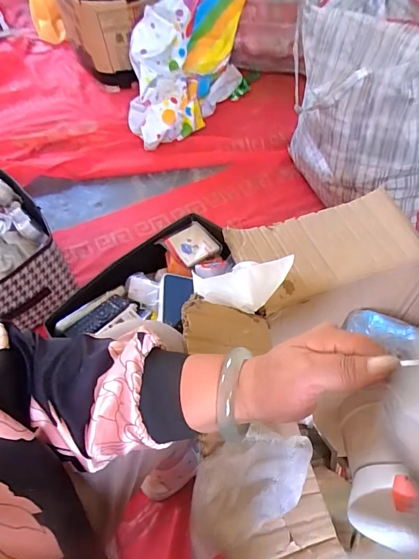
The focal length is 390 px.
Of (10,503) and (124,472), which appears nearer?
(10,503)

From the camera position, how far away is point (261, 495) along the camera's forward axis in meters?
0.329

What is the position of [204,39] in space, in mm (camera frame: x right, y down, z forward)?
(-3, -775, 1534)

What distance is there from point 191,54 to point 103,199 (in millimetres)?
661

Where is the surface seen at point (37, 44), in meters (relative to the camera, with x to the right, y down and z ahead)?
(-0.725, -0.966, 2.030)

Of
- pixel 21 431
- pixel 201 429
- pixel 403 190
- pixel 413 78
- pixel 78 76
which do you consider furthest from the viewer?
pixel 78 76

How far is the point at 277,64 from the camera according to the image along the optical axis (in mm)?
1598

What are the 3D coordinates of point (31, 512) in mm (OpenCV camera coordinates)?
(-117, 154, 245)

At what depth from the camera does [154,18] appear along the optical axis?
154.2 centimetres

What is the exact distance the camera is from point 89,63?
1.744m

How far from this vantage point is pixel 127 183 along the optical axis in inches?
52.79

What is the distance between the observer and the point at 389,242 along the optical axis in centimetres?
62.8

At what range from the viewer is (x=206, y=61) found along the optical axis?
1.607m

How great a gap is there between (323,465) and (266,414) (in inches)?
17.54

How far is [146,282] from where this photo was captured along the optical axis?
85.0 centimetres

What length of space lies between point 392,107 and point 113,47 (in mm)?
1163

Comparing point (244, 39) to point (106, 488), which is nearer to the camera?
point (106, 488)

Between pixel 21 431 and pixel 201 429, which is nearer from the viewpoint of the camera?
pixel 21 431

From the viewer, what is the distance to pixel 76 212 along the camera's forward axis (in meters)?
1.310

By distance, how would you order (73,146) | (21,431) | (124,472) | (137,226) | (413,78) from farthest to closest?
(73,146) > (137,226) > (413,78) > (124,472) > (21,431)

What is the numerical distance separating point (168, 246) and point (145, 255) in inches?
2.21

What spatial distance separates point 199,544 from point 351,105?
834 mm

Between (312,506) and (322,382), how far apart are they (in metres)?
0.224
